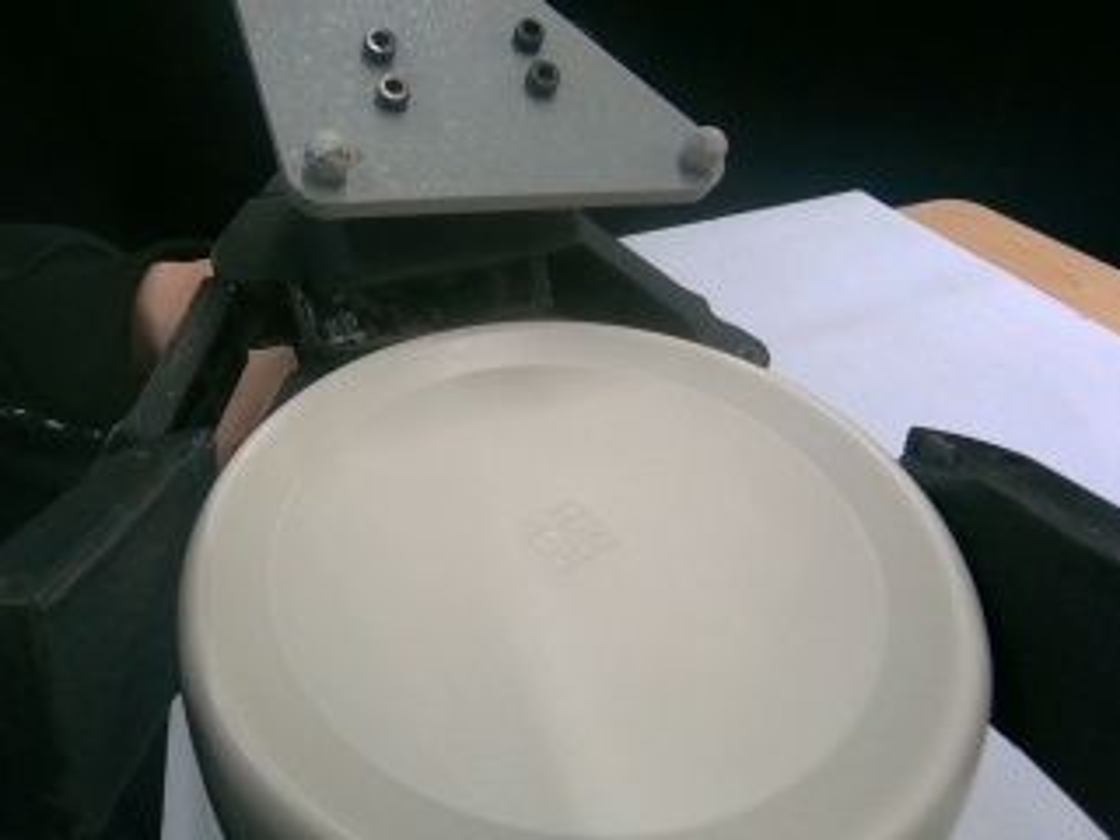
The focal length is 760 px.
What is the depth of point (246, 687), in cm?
6.4
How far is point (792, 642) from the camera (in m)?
0.068
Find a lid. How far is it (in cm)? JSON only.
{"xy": [582, 610], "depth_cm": 7.0}
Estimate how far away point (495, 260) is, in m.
0.129
